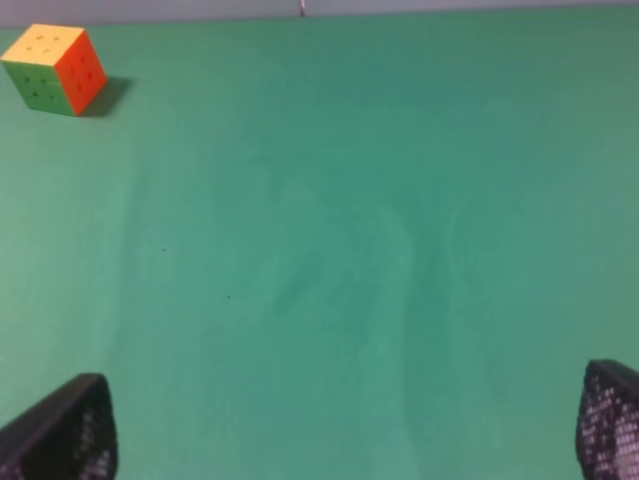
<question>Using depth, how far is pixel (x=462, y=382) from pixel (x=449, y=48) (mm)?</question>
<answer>364</answer>
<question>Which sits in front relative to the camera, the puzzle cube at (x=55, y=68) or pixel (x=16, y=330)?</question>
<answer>pixel (x=16, y=330)</answer>
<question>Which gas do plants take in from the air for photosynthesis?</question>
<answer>Carbon dioxide</answer>
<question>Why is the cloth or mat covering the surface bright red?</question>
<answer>The surface isn't red; it is green.</answer>
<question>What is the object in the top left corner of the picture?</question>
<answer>A multicoloured cube</answer>
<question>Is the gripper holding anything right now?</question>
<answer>No, the gripper isn't holding anything, and there is only the green surface between its fingers.</answer>
